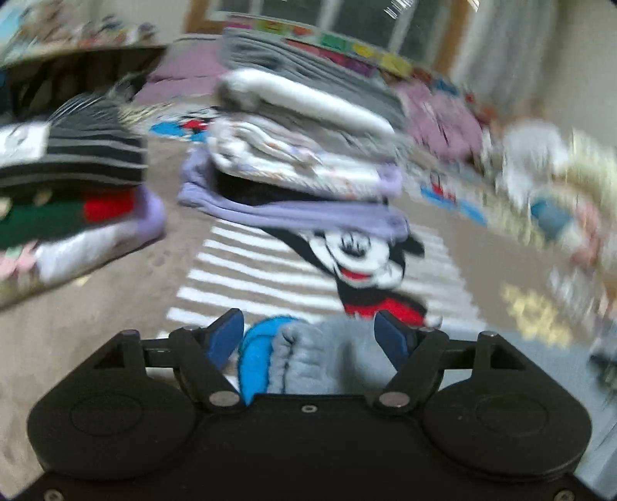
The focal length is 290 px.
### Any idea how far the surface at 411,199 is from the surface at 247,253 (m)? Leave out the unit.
0.380

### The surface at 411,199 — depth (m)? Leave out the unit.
0.522

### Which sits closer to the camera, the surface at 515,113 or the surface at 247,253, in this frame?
surface at 247,253

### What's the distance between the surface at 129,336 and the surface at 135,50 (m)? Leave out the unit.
1.768

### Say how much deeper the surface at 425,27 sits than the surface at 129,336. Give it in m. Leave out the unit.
1.097

